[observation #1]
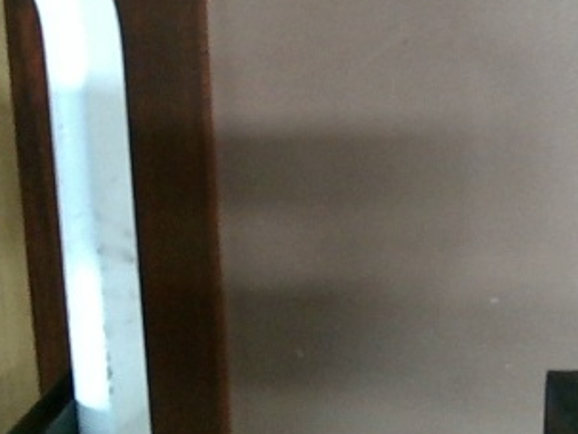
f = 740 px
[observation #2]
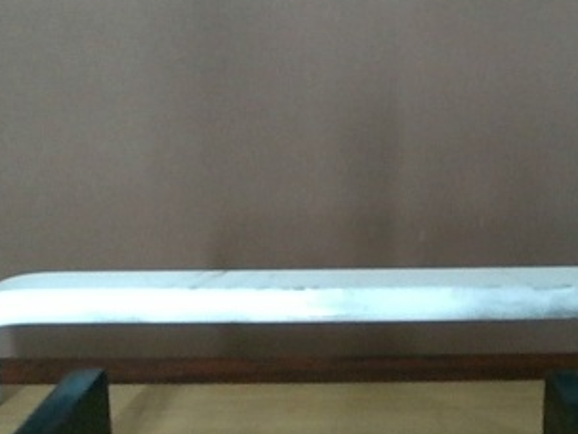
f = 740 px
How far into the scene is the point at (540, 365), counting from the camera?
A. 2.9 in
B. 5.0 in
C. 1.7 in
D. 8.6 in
D
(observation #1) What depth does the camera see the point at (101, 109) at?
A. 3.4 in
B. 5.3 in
B
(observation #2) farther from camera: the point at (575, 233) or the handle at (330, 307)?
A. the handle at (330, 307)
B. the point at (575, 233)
B
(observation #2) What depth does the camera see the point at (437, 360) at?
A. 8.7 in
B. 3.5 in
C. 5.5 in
A
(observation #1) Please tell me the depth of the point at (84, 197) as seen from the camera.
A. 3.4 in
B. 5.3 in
B
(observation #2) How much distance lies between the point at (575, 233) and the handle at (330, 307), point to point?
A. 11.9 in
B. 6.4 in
B
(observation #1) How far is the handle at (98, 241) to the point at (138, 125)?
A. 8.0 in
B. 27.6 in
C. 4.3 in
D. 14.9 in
C
